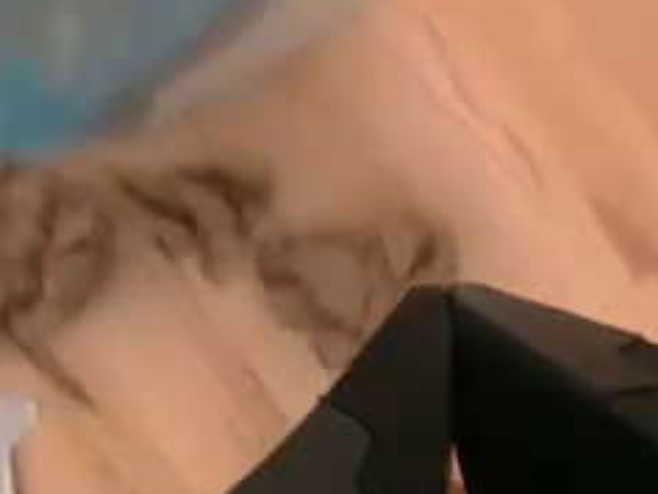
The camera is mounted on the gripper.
> Tell me the distance from the camera to pixel (381, 481). (in inches) Return JSON.
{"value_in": 2.5}
> If I'm looking through this camera, how far away is pixel (93, 437), in inches? Return JSON.
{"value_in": 14.0}
> Pixel (276, 364): less than 31 inches from camera? Return JSON.
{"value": true}
> For this image, is the camera closer to pixel (528, 401) or not, when compared with pixel (559, 217)? Return JSON.
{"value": true}
> What depth does the camera see pixel (112, 417) at, in inches? Return JSON.
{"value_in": 14.0}
> So how far away from us is pixel (173, 467) in this picture, in inches? Return JSON.
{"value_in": 14.0}
> How far off is pixel (112, 417) from pixel (381, 481), in inches? Return JSON.
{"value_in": 12.1}
